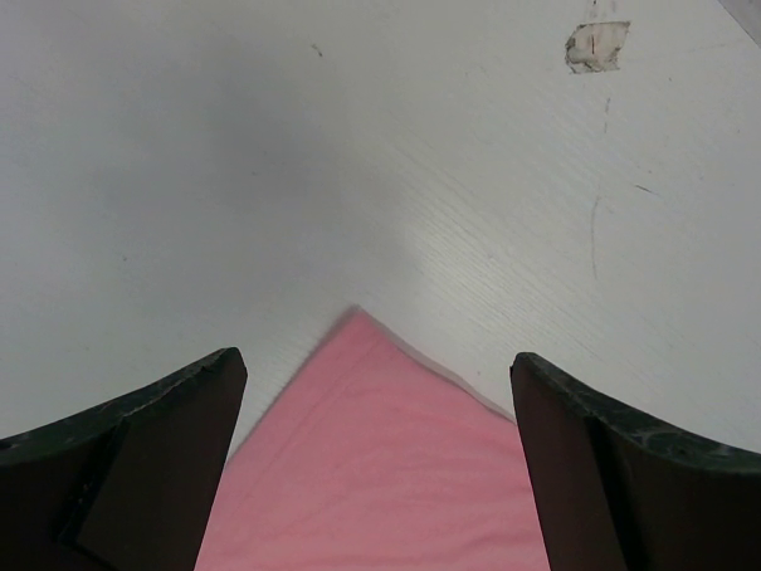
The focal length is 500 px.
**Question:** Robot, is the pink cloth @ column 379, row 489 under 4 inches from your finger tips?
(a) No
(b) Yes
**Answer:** (a) No

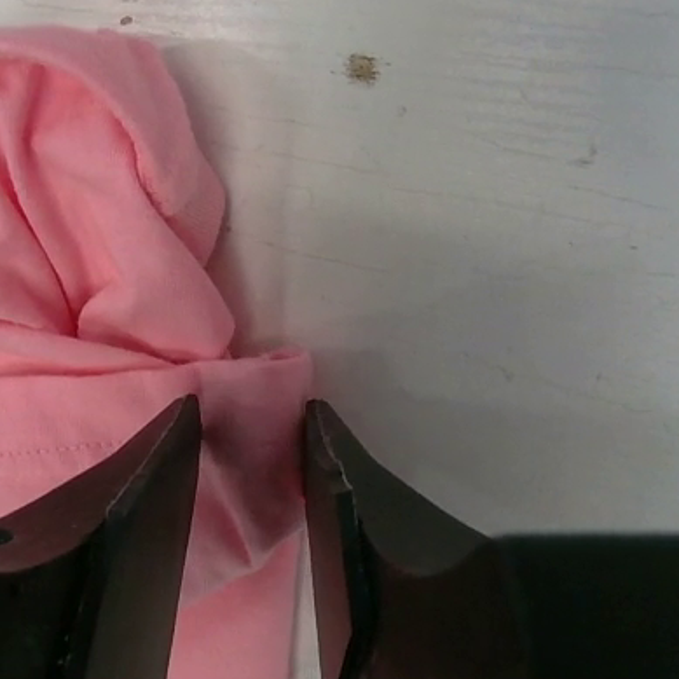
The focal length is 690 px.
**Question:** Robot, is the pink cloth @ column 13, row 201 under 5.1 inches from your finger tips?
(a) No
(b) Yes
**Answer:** (b) Yes

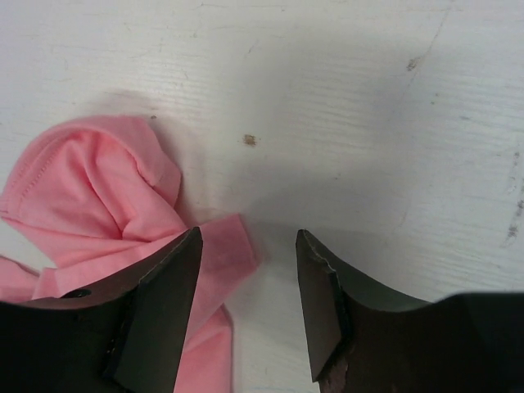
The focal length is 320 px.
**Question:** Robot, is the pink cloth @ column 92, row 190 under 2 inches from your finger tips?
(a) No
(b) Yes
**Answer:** (a) No

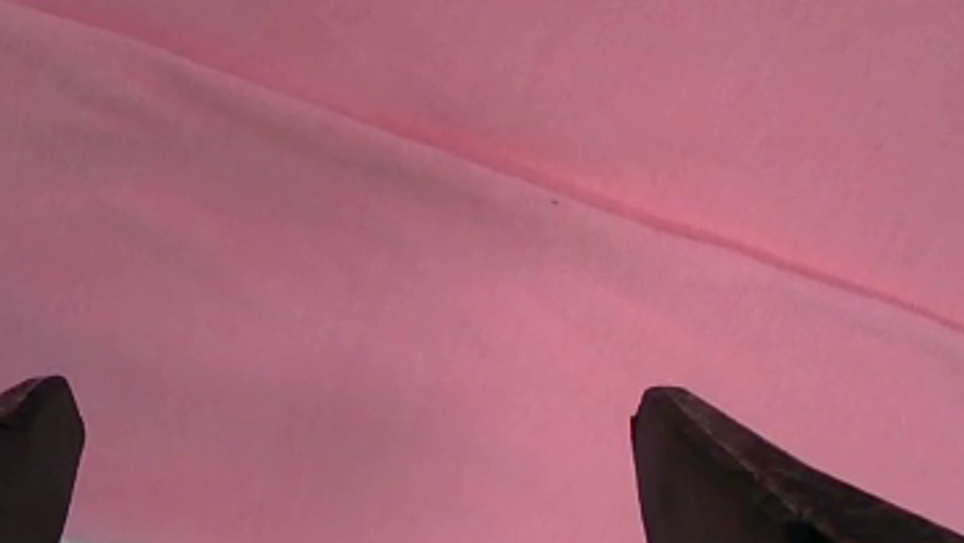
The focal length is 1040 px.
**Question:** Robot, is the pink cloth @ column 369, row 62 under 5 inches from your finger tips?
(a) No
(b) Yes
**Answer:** (b) Yes

